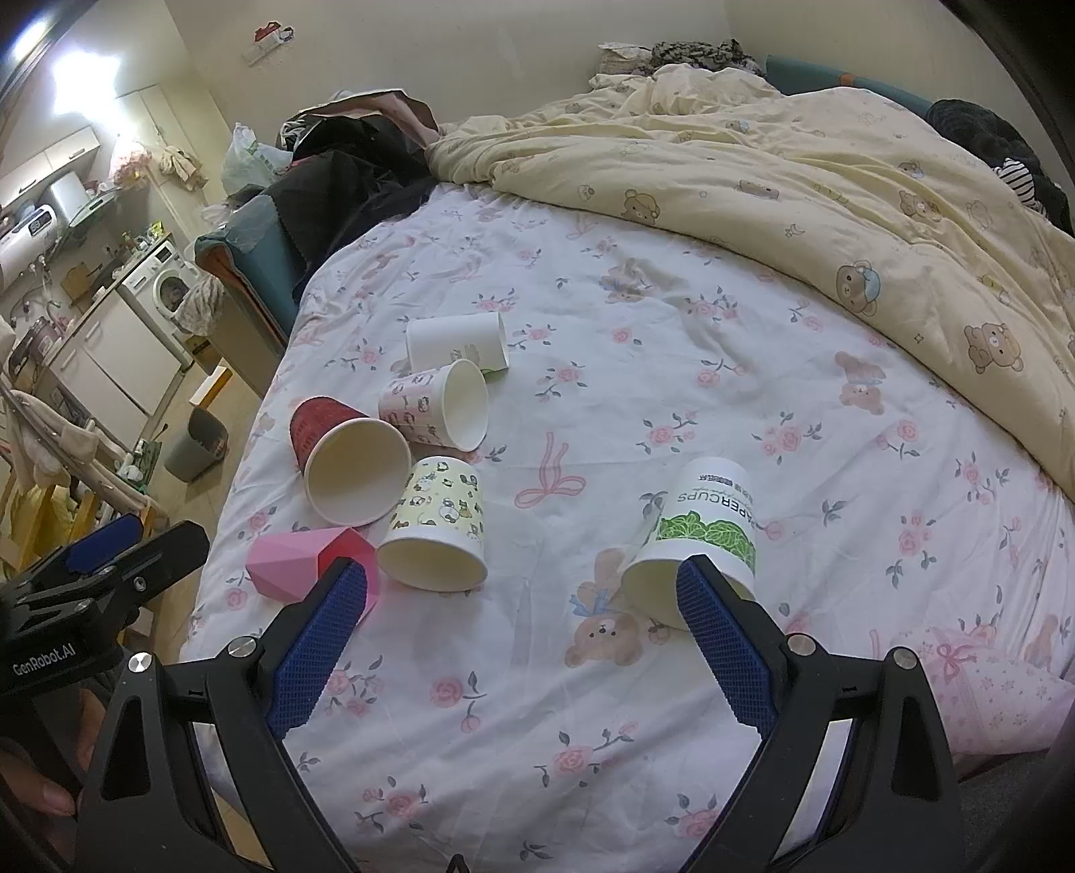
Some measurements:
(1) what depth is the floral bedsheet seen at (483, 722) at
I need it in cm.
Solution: 19.9 centimeters from the camera.
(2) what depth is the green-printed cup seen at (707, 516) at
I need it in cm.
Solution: 18.6 centimeters from the camera.
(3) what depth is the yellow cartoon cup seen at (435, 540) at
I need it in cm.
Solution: 22.0 centimeters from the camera.
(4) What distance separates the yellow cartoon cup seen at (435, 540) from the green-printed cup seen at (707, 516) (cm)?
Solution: About 14.3 centimeters.
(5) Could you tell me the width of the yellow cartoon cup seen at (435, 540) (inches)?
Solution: Approximately 2.3 inches.
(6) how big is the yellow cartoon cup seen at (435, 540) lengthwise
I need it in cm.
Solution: Best guess, 8.9 centimeters.
